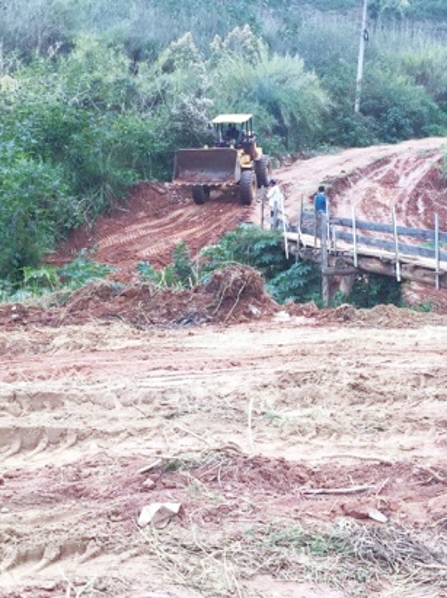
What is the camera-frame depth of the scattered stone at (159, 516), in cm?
516.8
